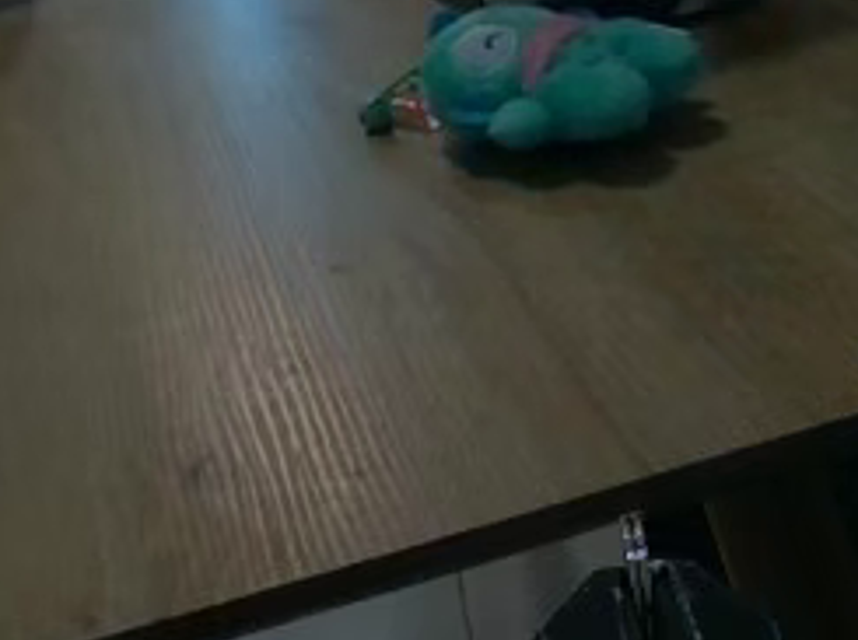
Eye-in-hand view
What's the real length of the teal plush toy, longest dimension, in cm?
8.8 centimetres
